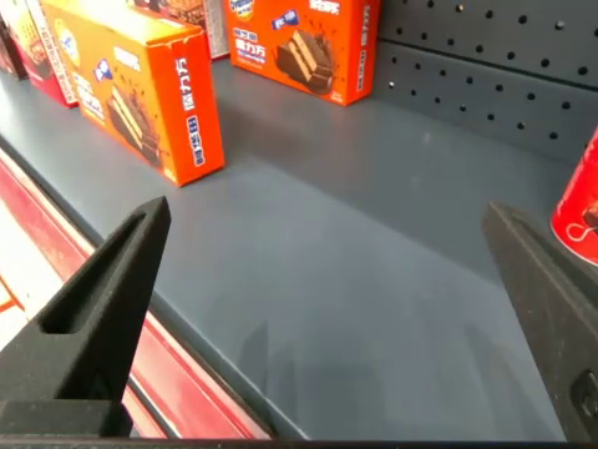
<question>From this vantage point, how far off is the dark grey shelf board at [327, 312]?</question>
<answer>Maybe 0.222 meters.</answer>
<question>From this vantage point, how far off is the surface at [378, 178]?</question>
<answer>Maybe 0.306 meters.</answer>
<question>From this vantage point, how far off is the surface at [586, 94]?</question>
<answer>Maybe 0.314 meters.</answer>
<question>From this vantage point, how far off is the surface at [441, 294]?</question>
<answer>Maybe 0.229 meters.</answer>
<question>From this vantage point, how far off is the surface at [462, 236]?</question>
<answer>Maybe 0.262 meters.</answer>
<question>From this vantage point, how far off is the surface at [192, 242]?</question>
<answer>Maybe 0.262 meters.</answer>
